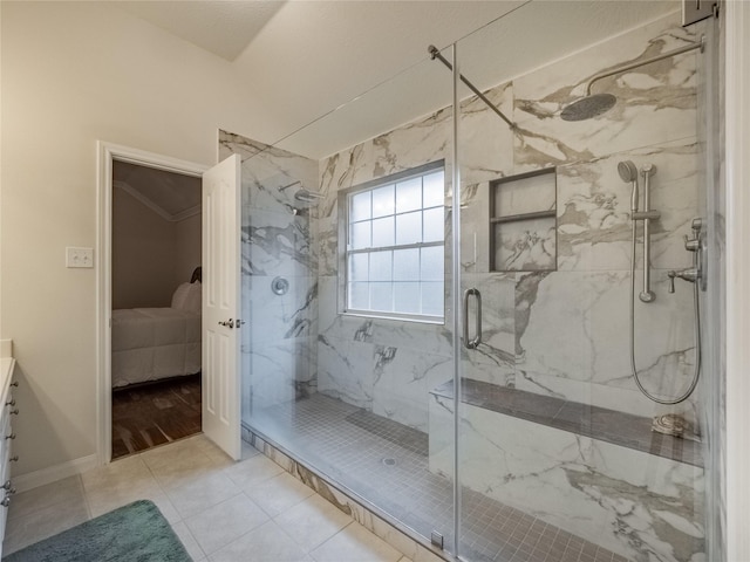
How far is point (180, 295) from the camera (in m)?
4.58
